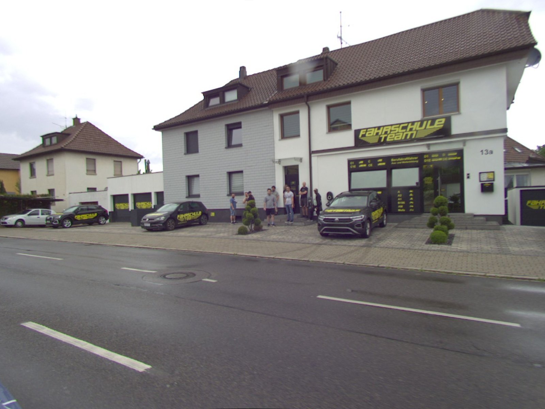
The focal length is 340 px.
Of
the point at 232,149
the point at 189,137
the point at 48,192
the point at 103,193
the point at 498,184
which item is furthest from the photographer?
the point at 48,192

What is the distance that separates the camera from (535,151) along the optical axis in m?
35.7

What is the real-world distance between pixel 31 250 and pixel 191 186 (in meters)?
11.0

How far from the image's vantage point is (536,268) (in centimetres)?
751

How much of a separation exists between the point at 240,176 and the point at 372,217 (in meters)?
9.93

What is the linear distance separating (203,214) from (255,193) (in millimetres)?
3254

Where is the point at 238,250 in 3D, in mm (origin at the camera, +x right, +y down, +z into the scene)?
(-1132, 1469, 11031)

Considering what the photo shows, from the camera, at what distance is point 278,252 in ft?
34.5

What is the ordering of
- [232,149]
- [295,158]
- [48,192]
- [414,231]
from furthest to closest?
[48,192], [232,149], [295,158], [414,231]

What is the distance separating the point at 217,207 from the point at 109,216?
11.7 metres

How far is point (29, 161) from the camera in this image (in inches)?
1316

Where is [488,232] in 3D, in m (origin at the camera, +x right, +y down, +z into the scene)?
(7.20, 0.92, 11.85)

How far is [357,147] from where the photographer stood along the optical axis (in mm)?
16484

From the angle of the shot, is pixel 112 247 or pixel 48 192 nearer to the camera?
pixel 112 247

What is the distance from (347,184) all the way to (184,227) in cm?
921

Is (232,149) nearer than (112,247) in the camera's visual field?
No

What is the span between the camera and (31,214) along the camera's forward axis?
27.0 metres

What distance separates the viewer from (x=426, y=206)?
15303mm

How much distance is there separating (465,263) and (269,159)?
1249 centimetres

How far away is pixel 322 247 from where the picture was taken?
424 inches

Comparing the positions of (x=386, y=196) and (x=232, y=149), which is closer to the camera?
(x=386, y=196)

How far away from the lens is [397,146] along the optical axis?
51.4ft

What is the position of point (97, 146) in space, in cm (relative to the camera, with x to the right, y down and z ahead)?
(-1784, -570, 3351)
